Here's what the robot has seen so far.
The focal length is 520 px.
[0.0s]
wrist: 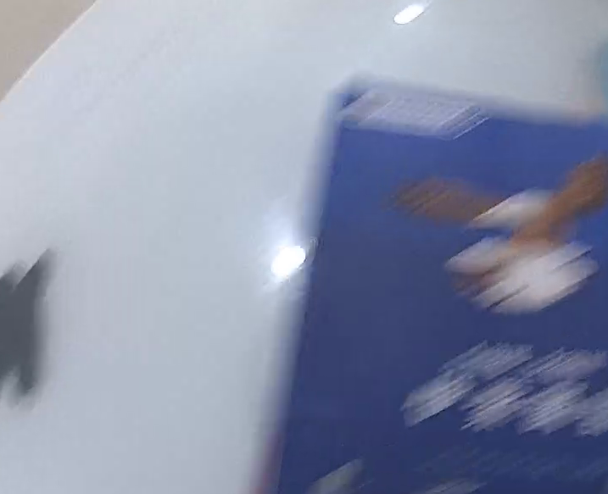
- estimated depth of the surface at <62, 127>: 301 millimetres
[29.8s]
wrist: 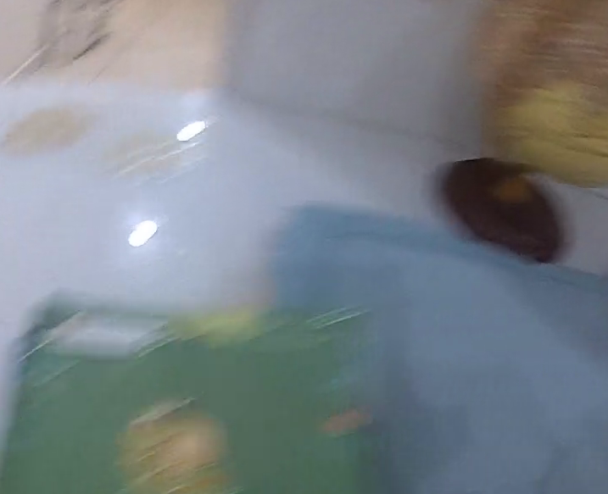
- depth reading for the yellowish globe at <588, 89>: 286 millimetres
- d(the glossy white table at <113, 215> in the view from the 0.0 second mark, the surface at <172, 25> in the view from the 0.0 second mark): 176 millimetres
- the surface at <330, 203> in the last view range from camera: 421 millimetres
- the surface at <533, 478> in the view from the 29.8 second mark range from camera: 261 millimetres
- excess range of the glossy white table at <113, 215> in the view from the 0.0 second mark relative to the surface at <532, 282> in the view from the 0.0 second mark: 79 millimetres
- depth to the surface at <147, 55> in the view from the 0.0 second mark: 333 millimetres
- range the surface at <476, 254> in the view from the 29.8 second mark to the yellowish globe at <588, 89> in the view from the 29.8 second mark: 164 millimetres
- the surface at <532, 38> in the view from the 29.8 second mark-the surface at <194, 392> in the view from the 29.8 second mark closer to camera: the surface at <194, 392> in the view from the 29.8 second mark
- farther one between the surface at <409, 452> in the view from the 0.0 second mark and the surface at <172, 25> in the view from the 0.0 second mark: the surface at <172, 25> in the view from the 0.0 second mark
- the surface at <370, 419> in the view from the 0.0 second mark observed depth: 159 millimetres
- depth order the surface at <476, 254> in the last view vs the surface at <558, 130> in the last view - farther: the surface at <476, 254> in the last view
